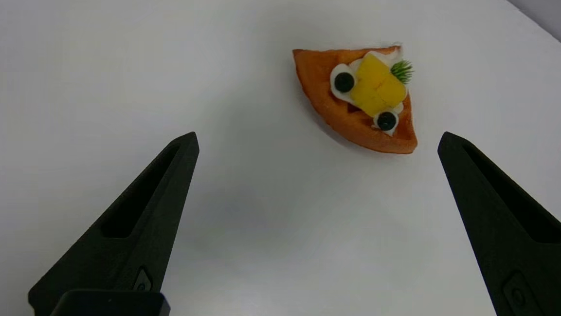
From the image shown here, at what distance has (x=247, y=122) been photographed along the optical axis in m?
0.270

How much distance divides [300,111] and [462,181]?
0.602 ft

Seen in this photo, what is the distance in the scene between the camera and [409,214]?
0.905 feet

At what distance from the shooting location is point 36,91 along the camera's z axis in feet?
0.824

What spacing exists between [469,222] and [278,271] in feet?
0.589

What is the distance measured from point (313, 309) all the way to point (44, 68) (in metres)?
0.291

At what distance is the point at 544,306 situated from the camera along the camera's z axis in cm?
7.0

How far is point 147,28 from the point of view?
0.271 metres

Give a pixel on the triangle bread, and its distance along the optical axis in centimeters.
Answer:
(360, 100), 19.7 centimeters

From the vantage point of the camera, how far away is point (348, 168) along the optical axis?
27.5 cm

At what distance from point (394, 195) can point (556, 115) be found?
20.0 cm

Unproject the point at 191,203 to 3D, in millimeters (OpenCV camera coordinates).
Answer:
(-71, 36, 253)

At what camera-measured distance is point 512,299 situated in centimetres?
8.1

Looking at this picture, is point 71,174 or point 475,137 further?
point 475,137

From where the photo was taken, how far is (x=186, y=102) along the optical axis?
0.871 ft

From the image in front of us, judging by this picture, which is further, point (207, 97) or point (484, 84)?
point (484, 84)

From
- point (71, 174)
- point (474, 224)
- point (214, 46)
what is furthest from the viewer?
point (214, 46)

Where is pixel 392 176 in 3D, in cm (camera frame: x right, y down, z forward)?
(10.1, 1.6, 27.9)
